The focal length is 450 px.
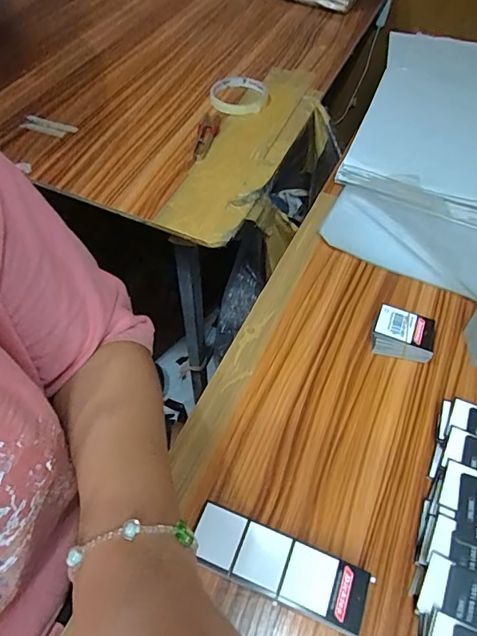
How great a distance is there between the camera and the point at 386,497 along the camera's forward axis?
1.153ft

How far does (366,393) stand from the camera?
15.99 inches

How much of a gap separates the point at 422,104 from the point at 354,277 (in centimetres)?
73.7

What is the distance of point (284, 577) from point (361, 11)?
3.302 feet

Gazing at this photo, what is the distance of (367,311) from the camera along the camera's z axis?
46.2 cm

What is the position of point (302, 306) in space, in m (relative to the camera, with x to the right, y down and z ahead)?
(0.065, -0.012, 0.459)

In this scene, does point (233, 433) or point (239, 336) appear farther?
point (239, 336)

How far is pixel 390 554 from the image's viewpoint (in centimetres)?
32.7

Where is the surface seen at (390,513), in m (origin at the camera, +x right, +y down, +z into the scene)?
(0.115, 0.148, 0.344)

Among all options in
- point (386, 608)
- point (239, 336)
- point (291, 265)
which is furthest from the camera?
point (291, 265)

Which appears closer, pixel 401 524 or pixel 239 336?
pixel 401 524

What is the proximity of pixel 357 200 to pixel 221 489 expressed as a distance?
1.227 ft

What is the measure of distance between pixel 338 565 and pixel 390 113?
0.981 metres

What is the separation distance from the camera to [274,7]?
3.015 feet

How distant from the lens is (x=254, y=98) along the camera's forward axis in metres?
0.657

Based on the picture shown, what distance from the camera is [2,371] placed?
0.732ft

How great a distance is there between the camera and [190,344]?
0.805m

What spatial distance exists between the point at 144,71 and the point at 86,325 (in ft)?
1.971

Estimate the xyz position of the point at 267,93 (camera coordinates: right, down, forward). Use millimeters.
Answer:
(44, -340, 686)

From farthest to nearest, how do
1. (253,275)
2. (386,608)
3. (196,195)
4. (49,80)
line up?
(49,80) > (253,275) > (196,195) > (386,608)

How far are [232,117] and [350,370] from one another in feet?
1.390

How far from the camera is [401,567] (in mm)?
321

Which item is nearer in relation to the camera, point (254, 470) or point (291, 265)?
point (254, 470)
